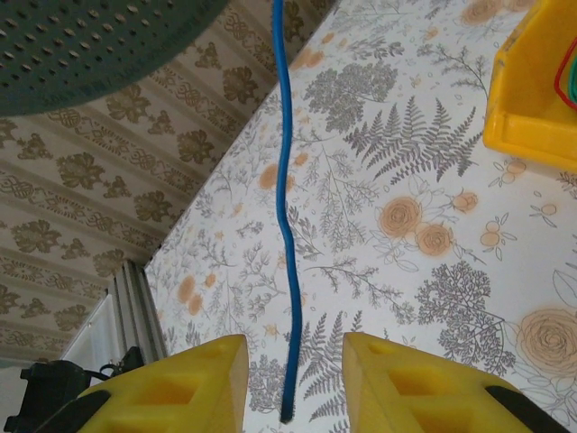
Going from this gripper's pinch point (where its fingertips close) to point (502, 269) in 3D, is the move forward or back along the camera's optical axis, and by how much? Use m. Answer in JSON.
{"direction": "forward", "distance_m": 0.155}

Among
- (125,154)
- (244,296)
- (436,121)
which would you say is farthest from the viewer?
(125,154)

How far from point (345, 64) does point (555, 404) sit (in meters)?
0.43

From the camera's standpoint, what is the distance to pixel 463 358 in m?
0.24

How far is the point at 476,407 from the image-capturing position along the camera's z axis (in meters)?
0.06

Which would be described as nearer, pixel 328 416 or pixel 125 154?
pixel 328 416

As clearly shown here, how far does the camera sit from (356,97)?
0.43 m

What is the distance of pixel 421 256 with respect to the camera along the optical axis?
0.29 metres

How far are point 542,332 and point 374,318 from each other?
0.388 ft

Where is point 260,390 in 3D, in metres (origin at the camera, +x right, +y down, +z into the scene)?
(-0.031, 0.171, 0.345)

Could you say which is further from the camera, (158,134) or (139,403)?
(158,134)

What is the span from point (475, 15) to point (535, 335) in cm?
31.9

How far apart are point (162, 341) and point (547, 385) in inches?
17.61

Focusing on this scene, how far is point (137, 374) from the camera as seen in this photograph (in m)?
0.07

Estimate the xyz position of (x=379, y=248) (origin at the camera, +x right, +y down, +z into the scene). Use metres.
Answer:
(0.081, 0.030, 0.324)

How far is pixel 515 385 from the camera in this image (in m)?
0.22

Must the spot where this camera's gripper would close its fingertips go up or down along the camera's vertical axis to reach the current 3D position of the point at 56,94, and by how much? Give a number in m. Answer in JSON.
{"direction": "up", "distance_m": 0.074}

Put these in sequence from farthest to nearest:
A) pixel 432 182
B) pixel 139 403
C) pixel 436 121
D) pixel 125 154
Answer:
1. pixel 125 154
2. pixel 436 121
3. pixel 432 182
4. pixel 139 403

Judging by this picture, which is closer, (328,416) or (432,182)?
(328,416)

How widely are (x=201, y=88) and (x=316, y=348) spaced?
491 millimetres

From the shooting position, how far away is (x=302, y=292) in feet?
1.19

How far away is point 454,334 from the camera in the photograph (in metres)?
0.25

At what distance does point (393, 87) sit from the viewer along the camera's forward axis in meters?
0.40

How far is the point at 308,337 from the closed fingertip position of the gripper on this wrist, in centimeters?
25.3

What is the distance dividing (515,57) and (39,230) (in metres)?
0.70

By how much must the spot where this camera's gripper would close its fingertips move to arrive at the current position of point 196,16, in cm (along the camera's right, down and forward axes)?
(-2.8, -9.2, 0.6)

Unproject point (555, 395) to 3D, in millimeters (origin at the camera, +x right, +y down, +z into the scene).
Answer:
(154, 104, 202)
